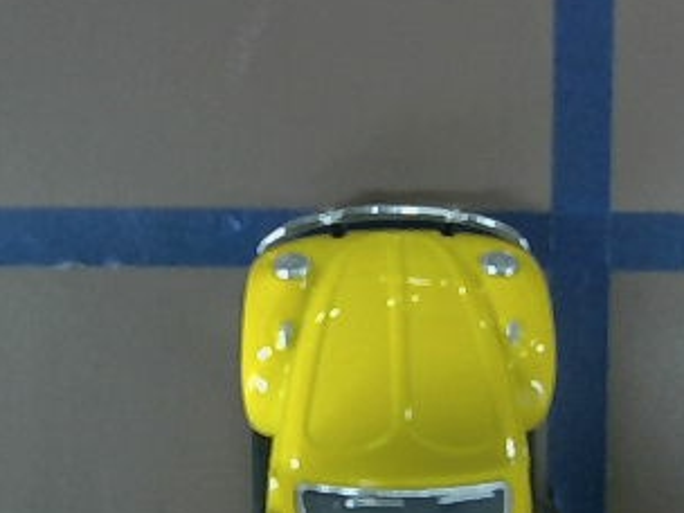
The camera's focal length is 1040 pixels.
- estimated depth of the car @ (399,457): 14.2 centimeters
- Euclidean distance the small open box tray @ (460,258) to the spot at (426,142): not in this picture
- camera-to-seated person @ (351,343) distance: no seated person in this image
